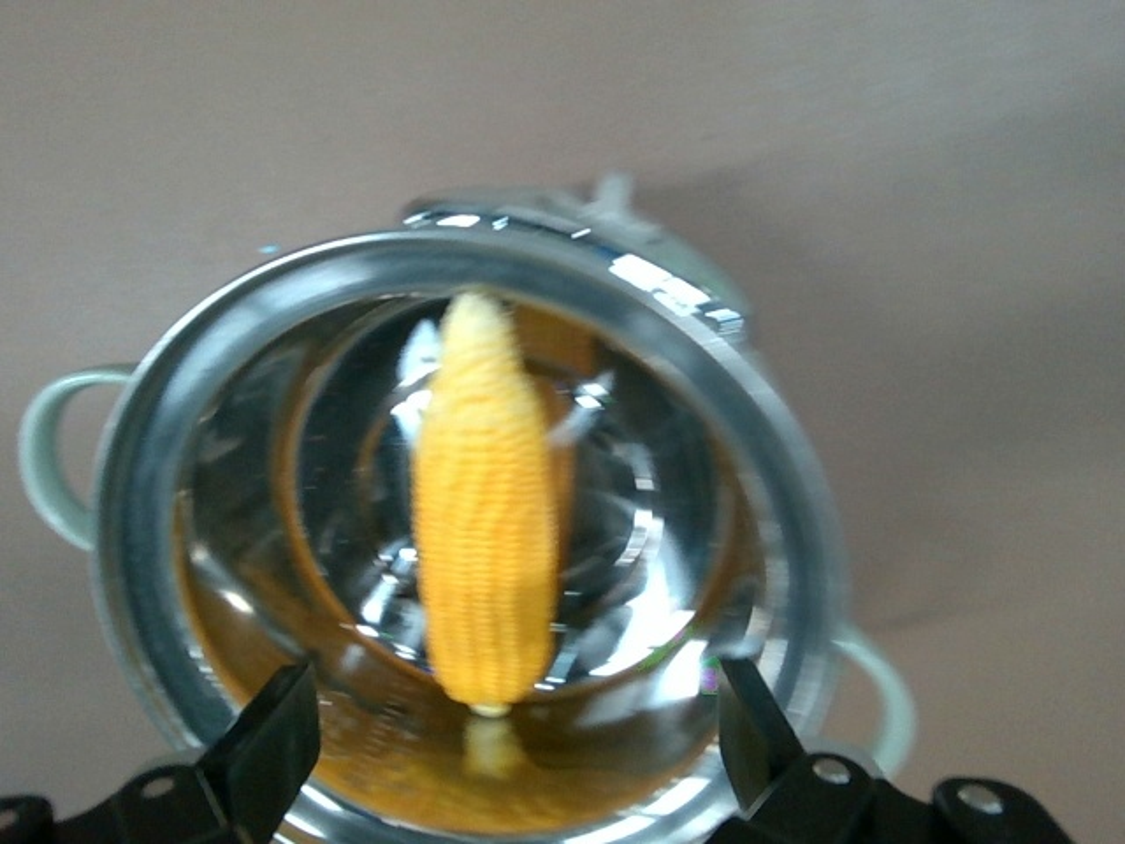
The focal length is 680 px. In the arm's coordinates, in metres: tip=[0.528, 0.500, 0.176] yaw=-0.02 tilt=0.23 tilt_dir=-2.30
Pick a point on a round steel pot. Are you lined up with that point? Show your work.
Round steel pot: at (774, 477)
Where the gripper would land: (560, 553)
Offset right in the image ≈ 0.061 m
Offset up in the image ≈ 0.039 m
Image right, in the arm's axes = (cos(yaw), sin(yaw)) = (cos(-0.02), sin(-0.02)) = (1.000, -0.020)
Image up, in the arm's axes = (-sin(yaw), cos(yaw)) = (0.020, 1.000)
Move = offset right * image right + offset up * image up = 0.061 * (1.000, -0.020) + 0.039 * (0.020, 1.000) = (0.062, 0.038) m
Target = tip + move = (0.528, 0.500) + (0.062, 0.038) = (0.590, 0.538) m
Distance to move = sqrt(0.062^2 + 0.038^2) = 0.073 m
Lined up (within 0.02 m)? 0.073 >= 0.02, so no
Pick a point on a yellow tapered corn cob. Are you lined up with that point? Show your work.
Yellow tapered corn cob: at (484, 537)
Where the gripper would land: (560, 553)
Offset right in the image ≈ -0.021 m
Offset up in the image ≈ 0.012 m
Image right, in the arm's axes = (cos(yaw), sin(yaw)) = (cos(-0.02), sin(-0.02)) = (1.000, -0.020)
Image up, in the arm's axes = (-sin(yaw), cos(yaw)) = (0.020, 1.000)
Move = offset right * image right + offset up * image up = -0.021 * (1.000, -0.020) + 0.012 * (0.020, 1.000) = (-0.021, 0.012) m
Target = tip + move = (0.528, 0.500) + (-0.021, 0.012) = (0.507, 0.512) m
Distance to move = sqrt((-0.021)^2 + 0.012^2) = 0.024 m
Lined up (within 0.02 m)? 0.024 >= 0.02, so no
